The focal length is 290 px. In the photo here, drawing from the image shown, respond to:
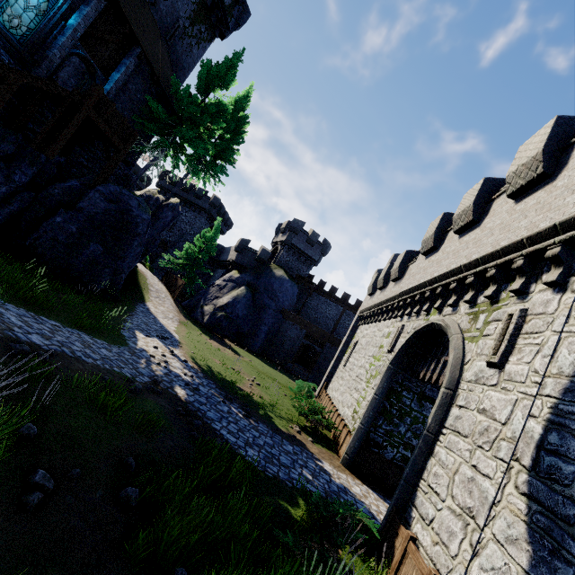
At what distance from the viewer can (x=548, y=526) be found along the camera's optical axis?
4.02m

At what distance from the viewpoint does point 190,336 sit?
68.0ft

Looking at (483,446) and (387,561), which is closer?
(483,446)

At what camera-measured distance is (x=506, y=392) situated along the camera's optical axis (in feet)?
19.3

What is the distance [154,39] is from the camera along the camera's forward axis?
61.0ft

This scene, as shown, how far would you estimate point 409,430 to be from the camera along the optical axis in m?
12.1

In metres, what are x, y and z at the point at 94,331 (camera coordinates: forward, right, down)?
(10.84, -7.26, 1.68)

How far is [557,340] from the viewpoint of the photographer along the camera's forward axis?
539 cm

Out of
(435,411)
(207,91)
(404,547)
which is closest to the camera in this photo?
(404,547)

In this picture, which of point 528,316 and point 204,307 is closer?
point 528,316

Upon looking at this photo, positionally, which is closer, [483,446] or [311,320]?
[483,446]

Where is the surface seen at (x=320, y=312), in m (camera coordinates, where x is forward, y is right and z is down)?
(40.50, 4.62, 3.48)

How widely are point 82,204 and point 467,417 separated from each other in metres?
18.7

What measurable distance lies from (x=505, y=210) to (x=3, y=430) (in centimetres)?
1238

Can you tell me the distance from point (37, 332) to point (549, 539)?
10203mm

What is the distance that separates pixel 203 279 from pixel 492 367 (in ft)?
144

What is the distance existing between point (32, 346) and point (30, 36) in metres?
15.3

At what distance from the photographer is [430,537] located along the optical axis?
229 inches

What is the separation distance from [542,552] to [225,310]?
28.6 metres

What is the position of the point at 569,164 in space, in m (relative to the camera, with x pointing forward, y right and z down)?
(6.98, 6.84, -2.98)

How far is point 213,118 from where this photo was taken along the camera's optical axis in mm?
19844

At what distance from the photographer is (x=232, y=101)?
2542 cm

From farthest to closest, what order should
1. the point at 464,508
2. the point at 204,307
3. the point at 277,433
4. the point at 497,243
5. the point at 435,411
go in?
the point at 204,307, the point at 277,433, the point at 497,243, the point at 435,411, the point at 464,508
